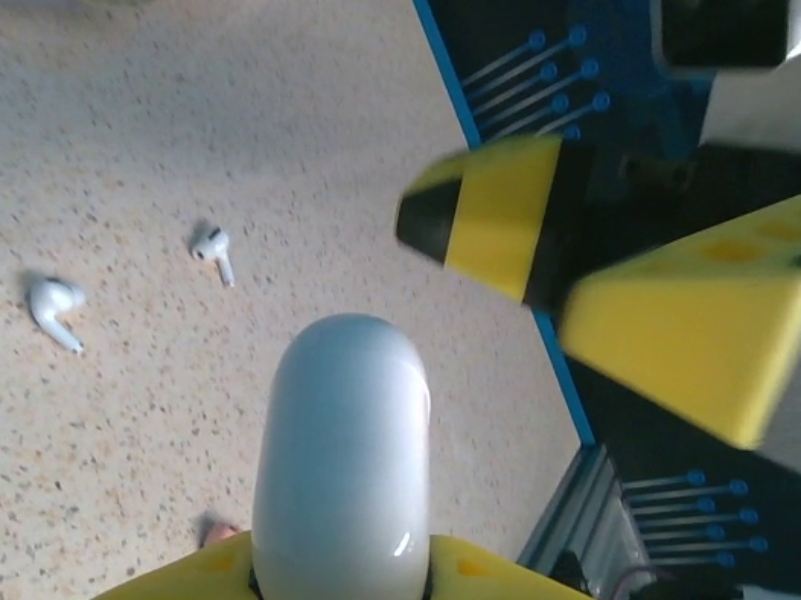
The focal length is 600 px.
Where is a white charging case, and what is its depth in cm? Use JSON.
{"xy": [340, 475], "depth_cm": 6.4}
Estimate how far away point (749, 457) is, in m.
0.659
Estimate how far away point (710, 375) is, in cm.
10.6
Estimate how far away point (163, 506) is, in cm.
27.0
